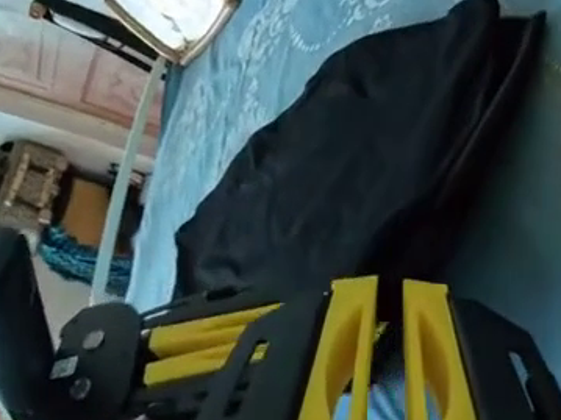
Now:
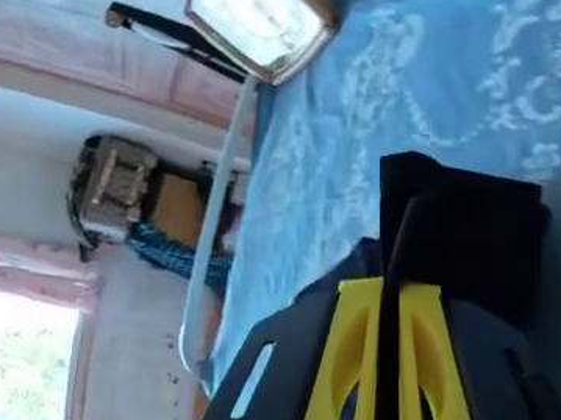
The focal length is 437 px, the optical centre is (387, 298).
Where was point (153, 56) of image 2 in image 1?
[69, 53]
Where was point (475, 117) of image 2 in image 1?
[336, 23]
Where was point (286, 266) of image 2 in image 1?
[189, 200]
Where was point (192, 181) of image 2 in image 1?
[100, 185]
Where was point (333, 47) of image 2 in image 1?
[234, 19]
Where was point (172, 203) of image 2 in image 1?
[82, 207]
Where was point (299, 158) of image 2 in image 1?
[201, 113]
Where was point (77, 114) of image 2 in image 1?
out of view
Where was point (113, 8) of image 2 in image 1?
out of view
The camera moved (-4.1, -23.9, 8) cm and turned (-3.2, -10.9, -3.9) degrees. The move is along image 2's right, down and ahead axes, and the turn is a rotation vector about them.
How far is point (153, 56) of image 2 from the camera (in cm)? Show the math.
In image 1: (69, 53)
Lens distortion: too large to triangulate
Depth ~ 162.5 cm
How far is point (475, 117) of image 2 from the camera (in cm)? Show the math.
In image 1: (336, 23)
Lens distortion: too large to triangulate
Depth ~ 49.1 cm
